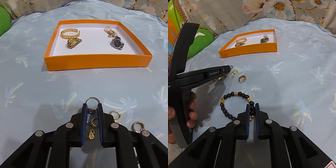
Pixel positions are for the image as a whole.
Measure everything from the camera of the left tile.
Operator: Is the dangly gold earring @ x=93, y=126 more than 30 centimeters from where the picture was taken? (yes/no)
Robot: no
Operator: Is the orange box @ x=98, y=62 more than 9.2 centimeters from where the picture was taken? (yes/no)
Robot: yes
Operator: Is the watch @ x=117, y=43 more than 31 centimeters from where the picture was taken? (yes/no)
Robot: no
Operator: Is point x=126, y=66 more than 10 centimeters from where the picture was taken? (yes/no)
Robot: yes
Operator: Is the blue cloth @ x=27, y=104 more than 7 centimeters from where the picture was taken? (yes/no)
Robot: yes
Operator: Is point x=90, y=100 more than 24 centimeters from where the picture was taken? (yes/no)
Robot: no
